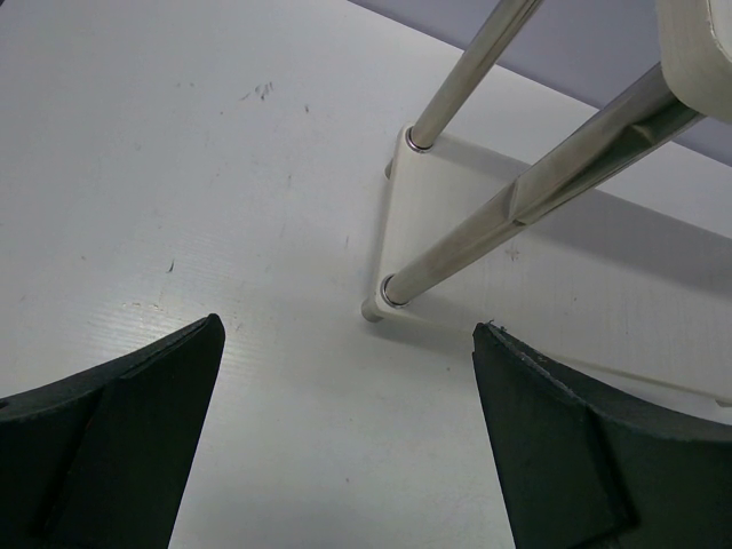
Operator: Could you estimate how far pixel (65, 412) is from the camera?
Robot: It's roughly 74 millimeters from the lens.
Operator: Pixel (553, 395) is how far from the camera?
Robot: Roughly 86 millimeters.
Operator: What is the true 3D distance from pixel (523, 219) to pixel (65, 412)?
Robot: The distance is about 202 millimeters.
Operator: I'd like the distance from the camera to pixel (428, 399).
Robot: Pixel (428, 399) sits about 430 millimeters away.
